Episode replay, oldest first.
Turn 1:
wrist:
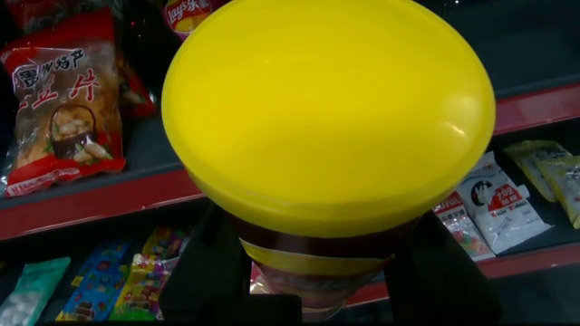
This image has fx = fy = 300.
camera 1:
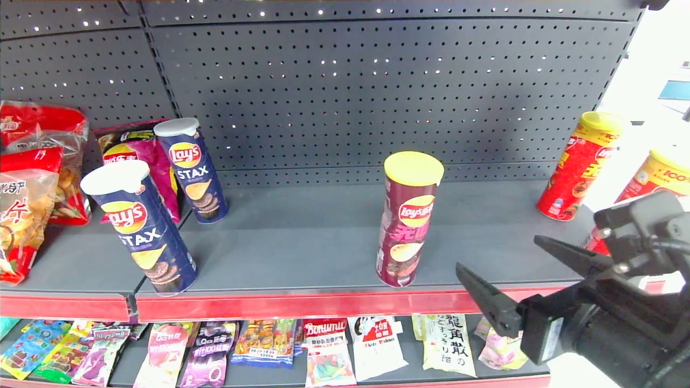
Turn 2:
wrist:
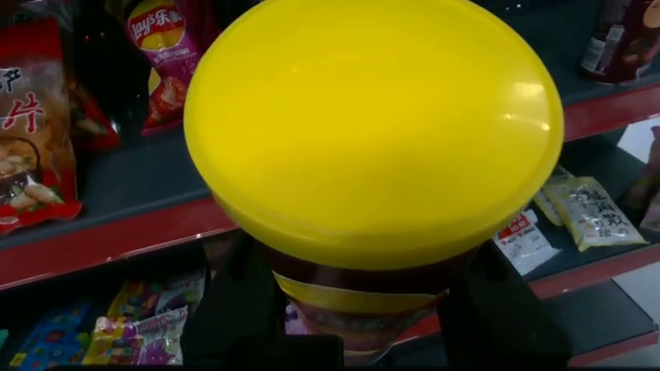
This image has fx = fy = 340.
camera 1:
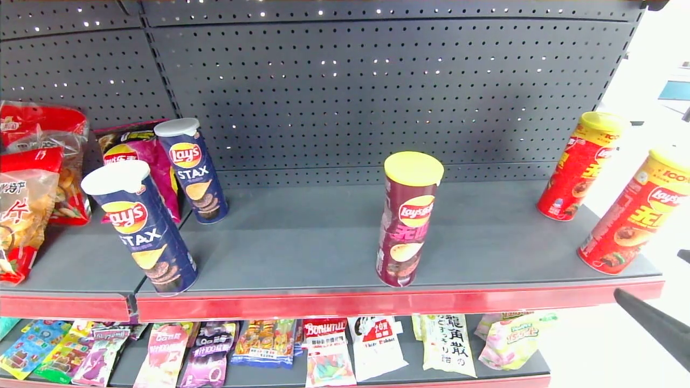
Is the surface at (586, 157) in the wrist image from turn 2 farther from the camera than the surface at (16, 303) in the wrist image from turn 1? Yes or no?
yes
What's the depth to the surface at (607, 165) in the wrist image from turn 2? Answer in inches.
32.3 inches
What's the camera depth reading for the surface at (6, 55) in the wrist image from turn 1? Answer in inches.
16.2 inches
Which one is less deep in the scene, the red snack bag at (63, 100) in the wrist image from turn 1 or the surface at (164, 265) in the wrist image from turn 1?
the red snack bag at (63, 100) in the wrist image from turn 1
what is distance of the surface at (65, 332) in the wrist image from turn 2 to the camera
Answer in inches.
27.6 inches
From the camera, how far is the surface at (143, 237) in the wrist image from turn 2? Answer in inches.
12.4 inches
